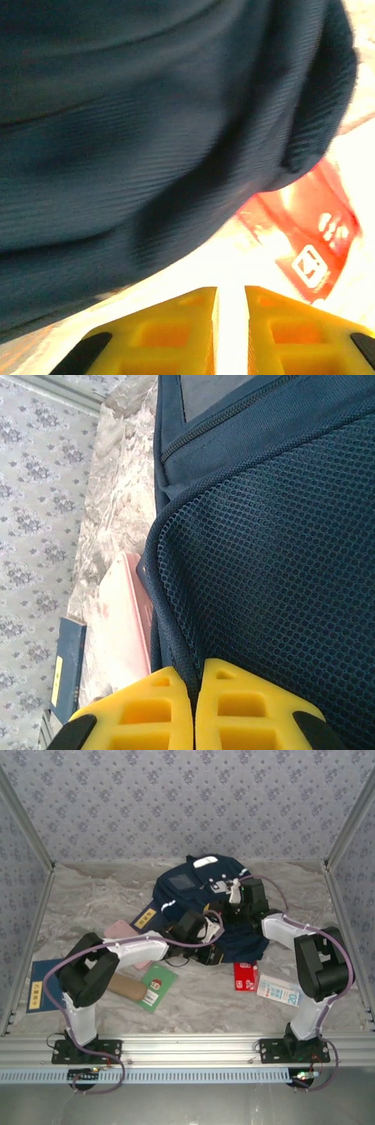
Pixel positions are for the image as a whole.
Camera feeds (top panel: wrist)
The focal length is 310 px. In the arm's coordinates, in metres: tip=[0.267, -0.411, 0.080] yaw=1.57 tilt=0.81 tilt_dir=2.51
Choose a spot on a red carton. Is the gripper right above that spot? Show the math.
Red carton: at (308, 234)
Where the gripper would land: (161, 281)
Gap right in the image ≈ 0.093 m
Gap up in the image ≈ 0.023 m
Image right, in the arm's axes = (cos(yaw), sin(yaw)) = (cos(1.57), sin(1.57)) = (0.001, 1.000)
Image up, in the arm's axes = (-sin(yaw), cos(yaw)) = (-1.000, 0.001)
Move = gap right * image right + gap up * image up = 0.093 * (0.001, 1.000) + 0.023 * (-1.000, 0.001) = (-0.023, 0.093) m
Target = tip + move = (0.267, -0.411) + (-0.023, 0.093) = (0.244, -0.318) m
Length of the move = sqrt((-0.023)^2 + 0.093^2) = 0.096 m
Lined up (within 0.02 m)? 0.096 >= 0.02, so no
